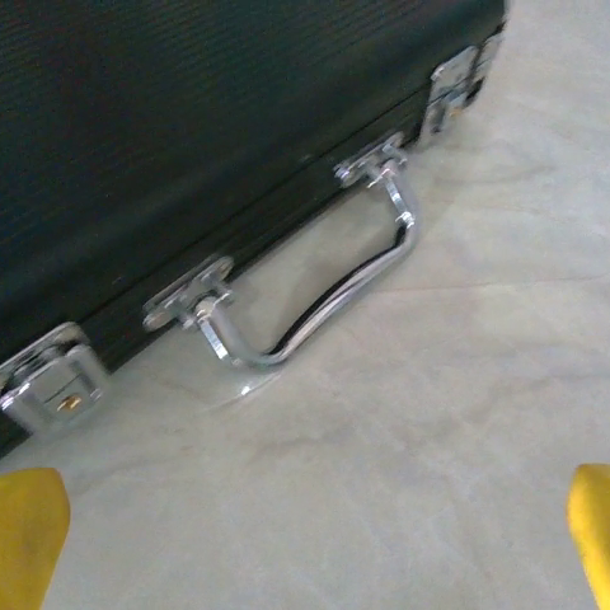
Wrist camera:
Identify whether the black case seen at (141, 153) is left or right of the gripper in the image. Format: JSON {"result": "left"}
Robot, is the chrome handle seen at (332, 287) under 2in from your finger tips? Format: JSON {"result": false}
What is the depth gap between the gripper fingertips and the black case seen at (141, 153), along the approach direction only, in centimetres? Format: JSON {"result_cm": 8.3}
